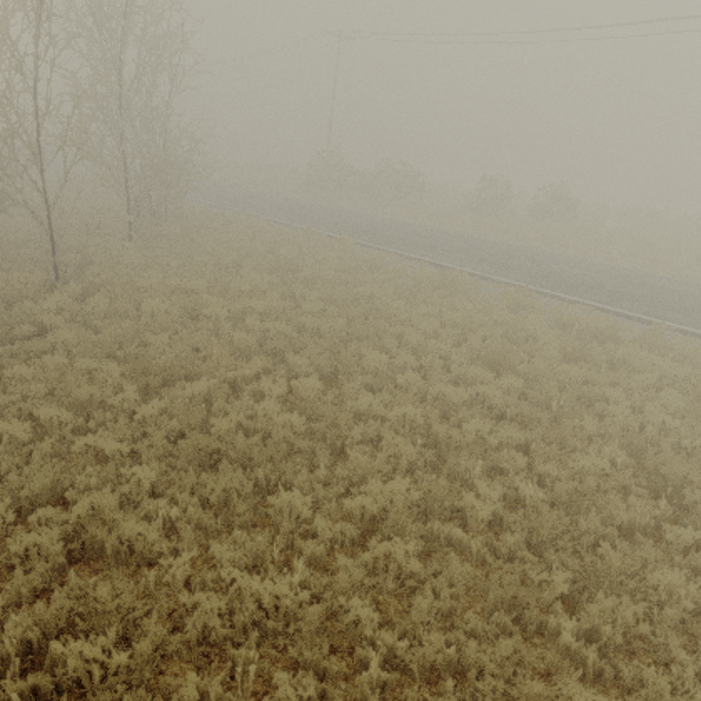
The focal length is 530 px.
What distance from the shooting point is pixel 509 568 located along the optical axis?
6315 millimetres

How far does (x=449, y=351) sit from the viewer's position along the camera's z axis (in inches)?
526

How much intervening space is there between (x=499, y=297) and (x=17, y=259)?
15777 mm

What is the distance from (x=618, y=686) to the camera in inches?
227

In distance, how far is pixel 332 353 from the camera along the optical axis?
1194 centimetres

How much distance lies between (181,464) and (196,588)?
2184mm

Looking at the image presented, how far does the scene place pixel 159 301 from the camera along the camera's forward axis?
1301cm

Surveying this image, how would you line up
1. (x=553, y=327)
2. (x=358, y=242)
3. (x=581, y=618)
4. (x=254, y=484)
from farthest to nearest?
(x=358, y=242) > (x=553, y=327) > (x=254, y=484) > (x=581, y=618)

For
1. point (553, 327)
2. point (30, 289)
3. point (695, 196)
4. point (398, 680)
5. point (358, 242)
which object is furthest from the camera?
point (695, 196)

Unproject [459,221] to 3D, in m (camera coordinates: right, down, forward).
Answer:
(6.12, -7.57, 31.41)

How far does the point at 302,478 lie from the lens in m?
7.60

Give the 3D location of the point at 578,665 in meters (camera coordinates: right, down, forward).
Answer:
(2.20, 3.09, 5.85)

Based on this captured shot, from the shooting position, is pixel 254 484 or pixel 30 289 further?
pixel 30 289

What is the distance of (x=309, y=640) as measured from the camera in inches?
203

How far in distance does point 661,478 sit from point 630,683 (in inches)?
154

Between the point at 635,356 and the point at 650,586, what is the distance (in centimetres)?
710

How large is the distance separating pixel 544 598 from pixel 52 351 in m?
10.0

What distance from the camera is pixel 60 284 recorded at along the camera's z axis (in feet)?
47.2

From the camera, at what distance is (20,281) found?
46.3 feet

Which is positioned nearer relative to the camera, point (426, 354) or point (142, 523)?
point (142, 523)

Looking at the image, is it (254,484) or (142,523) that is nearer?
(142,523)
